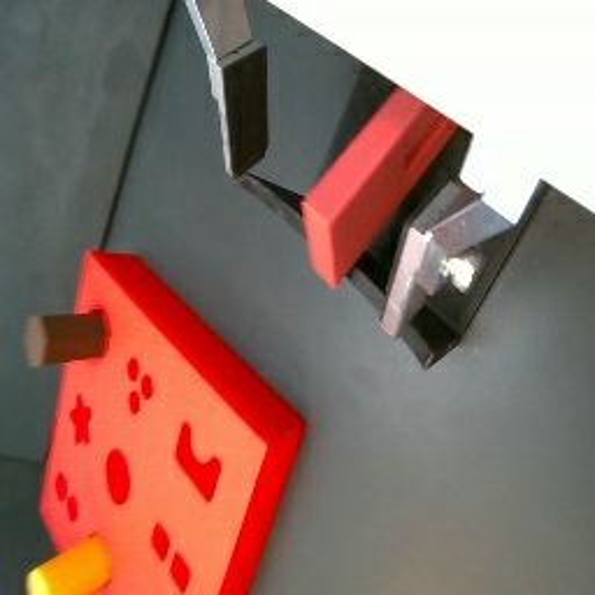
Pixel <138, 154> nearer to the lens than pixel <147, 510>? Answer in JSON.

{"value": false}

Which is closest to the camera between pixel <463, 45> and pixel <568, 452>? Answer in JSON.

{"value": "pixel <463, 45>"}

the camera and pixel <263, 291> less than 47 centimetres apart? Answer in JSON.

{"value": true}

Which object, pixel <61, 105> or pixel <228, 389>, has more distance to the camera? Answer in JSON.

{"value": "pixel <61, 105>"}

how far between pixel <568, 452> and pixel <61, 105>
[centimeters] Answer in JSON.

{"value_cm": 44.0}

Any idea how far pixel <463, 45> is from pixel <263, 291>, in centimeters? Answer in JSON.

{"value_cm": 22.6}

